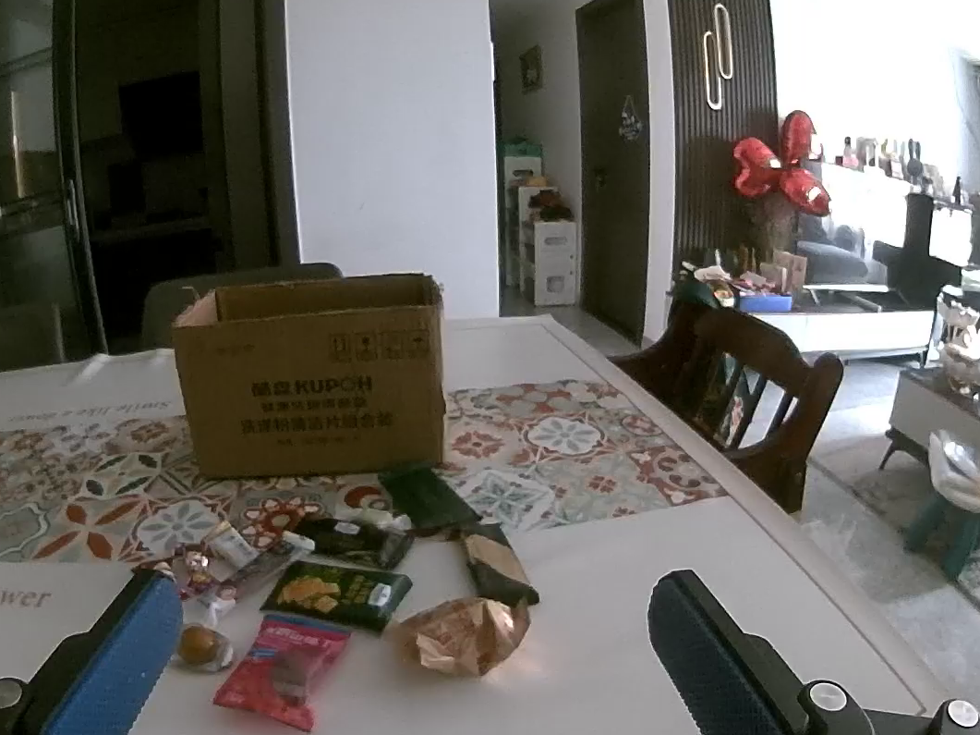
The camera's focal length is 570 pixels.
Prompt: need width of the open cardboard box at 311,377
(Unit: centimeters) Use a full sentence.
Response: The span of the open cardboard box at 311,377 from edge to edge is 22.6 centimeters.

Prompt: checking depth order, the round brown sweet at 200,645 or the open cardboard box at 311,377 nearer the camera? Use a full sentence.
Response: Comparing how far the round brown sweet at 200,645 and the open cardboard box at 311,377 are from the camera, the nearer is the round brown sweet.

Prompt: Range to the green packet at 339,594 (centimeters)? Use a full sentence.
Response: Relative to the camera, the green packet at 339,594 sits at a depth of 35.0 centimeters.

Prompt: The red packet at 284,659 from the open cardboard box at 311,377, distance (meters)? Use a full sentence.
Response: The actual distance between the red packet at 284,659 and the open cardboard box at 311,377 is close to 0.241 meters.

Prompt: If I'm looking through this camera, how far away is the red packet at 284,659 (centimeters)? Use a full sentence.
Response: In this image, the depth of the red packet at 284,659 is roughly 29.0 centimeters.

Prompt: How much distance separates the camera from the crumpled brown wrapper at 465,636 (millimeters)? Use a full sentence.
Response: The depth of the crumpled brown wrapper at 465,636 is 290 millimeters.

